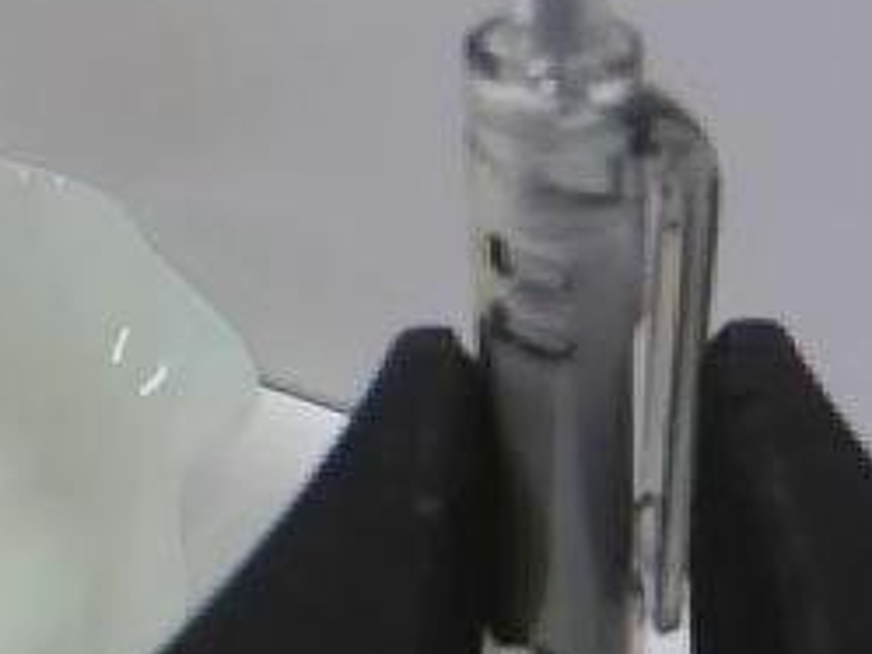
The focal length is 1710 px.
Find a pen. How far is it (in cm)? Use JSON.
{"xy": [586, 169], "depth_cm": 10.0}
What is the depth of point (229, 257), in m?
0.39
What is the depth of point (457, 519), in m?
0.10
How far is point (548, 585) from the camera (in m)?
0.11
